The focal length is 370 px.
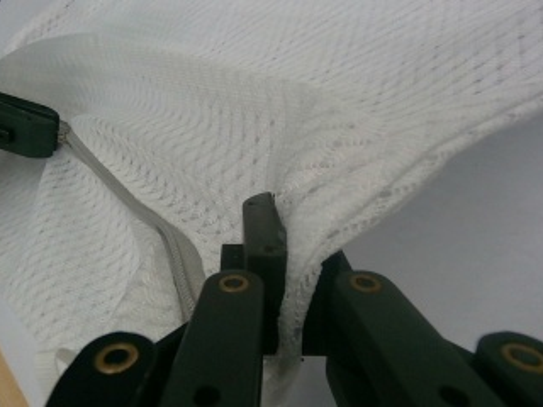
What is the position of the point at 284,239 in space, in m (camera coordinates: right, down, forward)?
(0.003, 0.008, 0.086)

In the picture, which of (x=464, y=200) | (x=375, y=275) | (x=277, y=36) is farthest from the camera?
(x=277, y=36)

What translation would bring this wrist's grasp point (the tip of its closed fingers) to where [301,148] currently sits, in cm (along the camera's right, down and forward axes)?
(1.0, -3.0, 3.0)

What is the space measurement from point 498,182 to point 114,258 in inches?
6.64

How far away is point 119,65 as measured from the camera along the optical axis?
9.28 inches

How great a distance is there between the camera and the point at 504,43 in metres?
0.14

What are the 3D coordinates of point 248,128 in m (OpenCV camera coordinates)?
(-0.011, -0.035, 0.173)

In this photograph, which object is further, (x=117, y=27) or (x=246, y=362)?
(x=117, y=27)

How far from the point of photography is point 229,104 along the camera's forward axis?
18.3 centimetres

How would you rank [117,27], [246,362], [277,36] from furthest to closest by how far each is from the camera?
[117,27] > [277,36] > [246,362]

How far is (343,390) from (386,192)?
0.05 m

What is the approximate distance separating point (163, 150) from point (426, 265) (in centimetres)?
13.1

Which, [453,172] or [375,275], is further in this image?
[453,172]

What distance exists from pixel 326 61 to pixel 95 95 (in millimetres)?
160

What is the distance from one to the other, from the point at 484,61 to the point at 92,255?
18.9 centimetres

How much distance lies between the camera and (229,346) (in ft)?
0.18

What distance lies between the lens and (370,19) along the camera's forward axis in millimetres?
187

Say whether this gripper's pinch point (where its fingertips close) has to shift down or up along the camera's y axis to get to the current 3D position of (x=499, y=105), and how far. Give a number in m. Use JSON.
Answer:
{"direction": "up", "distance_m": 0.039}

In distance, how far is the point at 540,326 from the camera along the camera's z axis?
0.13 metres

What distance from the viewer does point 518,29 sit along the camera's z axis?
0.471 feet

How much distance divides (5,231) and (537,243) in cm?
27.0

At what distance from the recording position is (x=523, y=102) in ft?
0.39

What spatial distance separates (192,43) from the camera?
0.23 m

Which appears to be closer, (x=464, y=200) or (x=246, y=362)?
(x=246, y=362)

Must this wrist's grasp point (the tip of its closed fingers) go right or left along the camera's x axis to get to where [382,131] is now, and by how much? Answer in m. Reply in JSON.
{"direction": "right", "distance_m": 0.038}

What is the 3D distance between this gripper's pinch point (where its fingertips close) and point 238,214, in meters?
0.04

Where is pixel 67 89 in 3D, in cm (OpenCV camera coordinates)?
(-14.9, -8.4, 25.8)
